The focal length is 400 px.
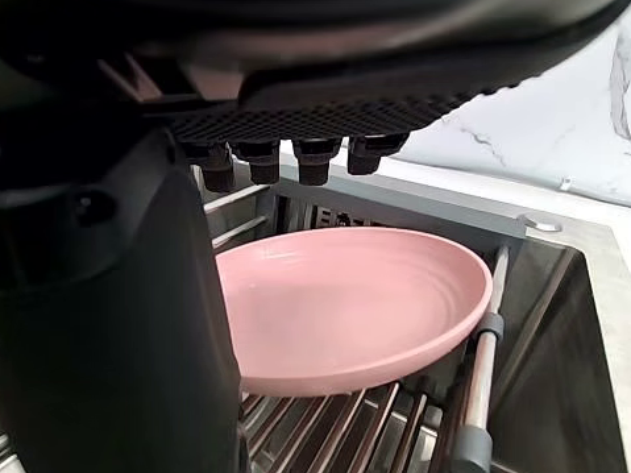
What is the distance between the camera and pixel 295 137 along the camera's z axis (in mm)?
80

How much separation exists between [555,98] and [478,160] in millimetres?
83

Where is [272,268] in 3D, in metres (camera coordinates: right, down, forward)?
(-0.035, 0.025, 0.313)

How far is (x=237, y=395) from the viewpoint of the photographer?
0.247 feet

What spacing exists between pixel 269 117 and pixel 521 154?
16.21 inches

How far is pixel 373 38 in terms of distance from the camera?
0.048 meters

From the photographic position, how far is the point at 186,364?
59mm

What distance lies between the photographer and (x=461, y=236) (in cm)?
30.6

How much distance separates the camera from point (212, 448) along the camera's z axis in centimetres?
6.6

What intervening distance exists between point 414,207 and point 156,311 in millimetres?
295

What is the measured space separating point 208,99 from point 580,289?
0.262m

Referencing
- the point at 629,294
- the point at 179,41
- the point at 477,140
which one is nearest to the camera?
the point at 179,41

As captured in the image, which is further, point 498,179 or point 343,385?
point 498,179

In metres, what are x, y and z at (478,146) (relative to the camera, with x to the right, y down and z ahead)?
(0.169, -0.093, 0.429)

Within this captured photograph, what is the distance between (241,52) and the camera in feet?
0.157

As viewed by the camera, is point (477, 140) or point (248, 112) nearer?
point (248, 112)

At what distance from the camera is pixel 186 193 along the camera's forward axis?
0.061m

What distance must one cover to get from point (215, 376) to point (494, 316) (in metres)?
0.186

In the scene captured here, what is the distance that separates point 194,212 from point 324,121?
28 millimetres

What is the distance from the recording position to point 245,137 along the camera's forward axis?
7.7cm

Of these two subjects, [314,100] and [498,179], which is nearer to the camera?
[314,100]

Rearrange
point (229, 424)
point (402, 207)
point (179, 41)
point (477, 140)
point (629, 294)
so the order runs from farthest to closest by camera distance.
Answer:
point (477, 140), point (402, 207), point (629, 294), point (229, 424), point (179, 41)

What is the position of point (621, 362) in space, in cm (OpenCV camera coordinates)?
(12.1, 5.0, 16.3)
